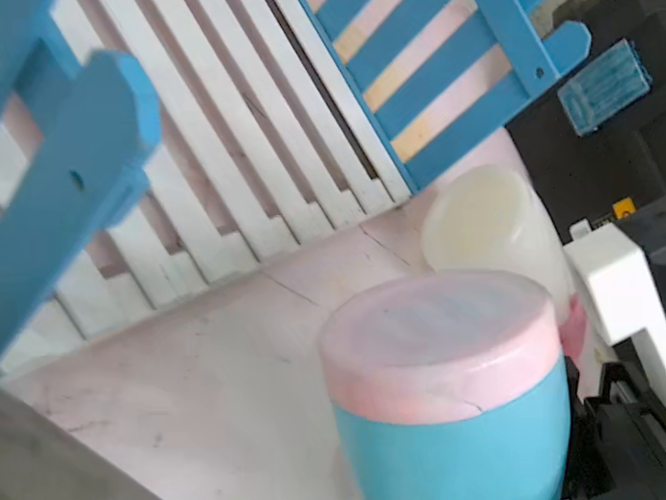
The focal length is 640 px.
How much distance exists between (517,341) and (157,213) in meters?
0.201

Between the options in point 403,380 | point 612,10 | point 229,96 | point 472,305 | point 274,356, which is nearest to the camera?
point 403,380

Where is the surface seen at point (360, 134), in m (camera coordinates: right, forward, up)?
(0.023, 0.452, 0.071)

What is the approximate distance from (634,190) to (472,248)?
217mm

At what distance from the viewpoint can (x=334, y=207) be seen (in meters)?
0.404

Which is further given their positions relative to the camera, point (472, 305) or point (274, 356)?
point (274, 356)

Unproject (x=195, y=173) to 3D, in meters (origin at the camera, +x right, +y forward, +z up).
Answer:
(-0.064, 0.357, 0.034)

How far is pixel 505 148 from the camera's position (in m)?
0.611

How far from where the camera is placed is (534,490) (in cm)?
20.9

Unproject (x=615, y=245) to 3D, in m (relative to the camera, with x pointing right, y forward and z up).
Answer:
(0.094, 0.201, 0.002)

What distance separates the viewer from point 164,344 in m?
0.320

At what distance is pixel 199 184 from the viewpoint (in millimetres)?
355

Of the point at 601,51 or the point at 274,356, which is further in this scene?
the point at 601,51

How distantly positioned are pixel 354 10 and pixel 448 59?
7.5cm

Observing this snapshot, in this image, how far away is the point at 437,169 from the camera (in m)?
0.444

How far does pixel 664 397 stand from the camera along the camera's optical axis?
0.673ft

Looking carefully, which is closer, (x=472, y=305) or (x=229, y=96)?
(x=472, y=305)

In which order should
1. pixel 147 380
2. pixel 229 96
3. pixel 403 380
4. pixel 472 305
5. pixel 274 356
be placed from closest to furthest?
1. pixel 403 380
2. pixel 472 305
3. pixel 147 380
4. pixel 274 356
5. pixel 229 96

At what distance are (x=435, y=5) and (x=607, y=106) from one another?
0.214m

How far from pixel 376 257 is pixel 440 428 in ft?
0.790

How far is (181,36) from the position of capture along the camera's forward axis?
1.280 feet

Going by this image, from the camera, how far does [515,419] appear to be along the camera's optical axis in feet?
0.647

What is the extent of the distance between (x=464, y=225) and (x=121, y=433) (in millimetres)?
238
